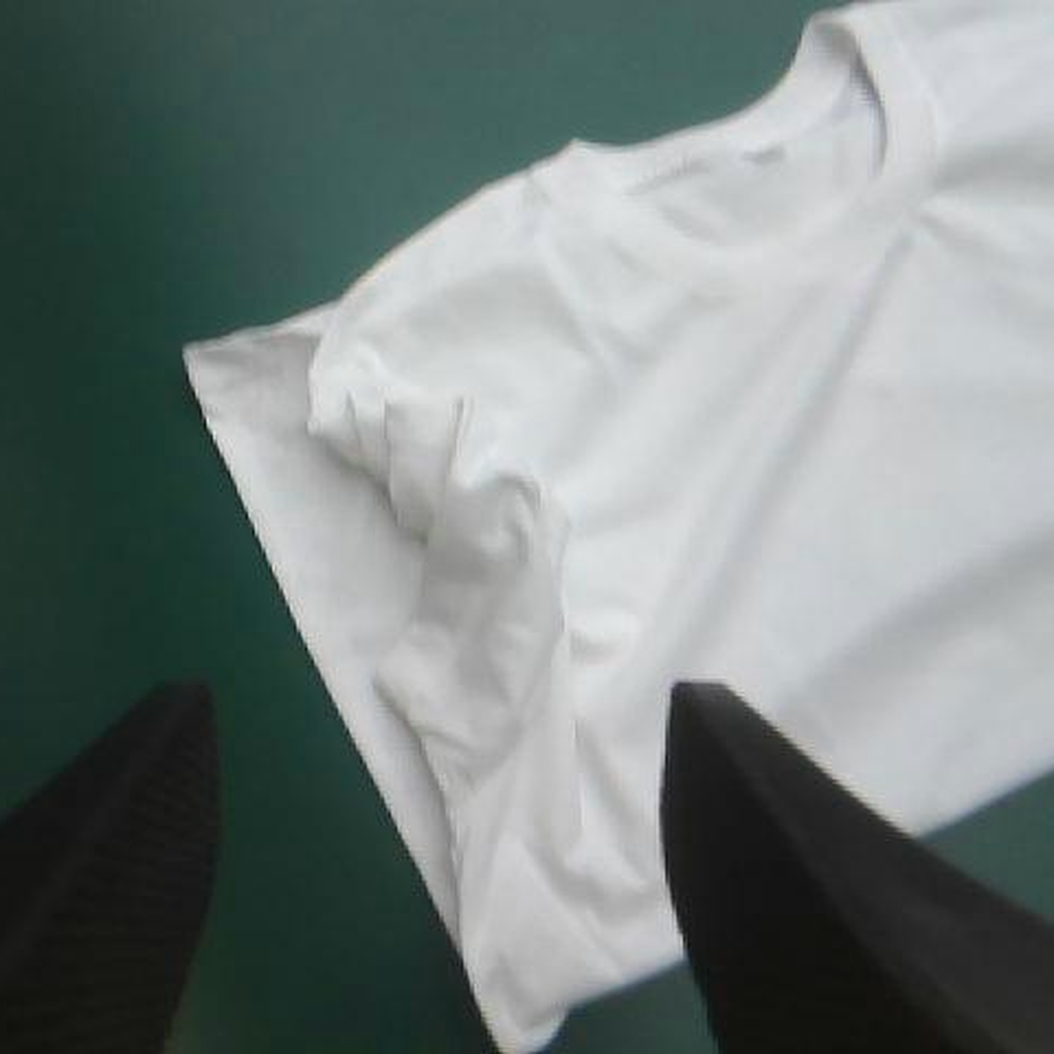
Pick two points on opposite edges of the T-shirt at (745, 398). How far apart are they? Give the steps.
Real size ≈ 30.7 cm
Edge pixels: (616, 147), (959, 813)
Size in the image = sqrt((959 - 616)^2 + (813 - 147)^2) = 749 px
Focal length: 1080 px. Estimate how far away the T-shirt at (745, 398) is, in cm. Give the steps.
Distance = focal length * real size / size in the image = 1080 * 30.7 / 749 = 44.3 cm
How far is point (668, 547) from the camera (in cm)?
42.1
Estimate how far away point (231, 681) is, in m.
0.417
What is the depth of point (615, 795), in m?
0.384
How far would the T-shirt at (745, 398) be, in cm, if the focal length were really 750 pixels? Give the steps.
Distance = focal length * real size / size in the image = 750 * 30.7 / 749 = 30.7 cm
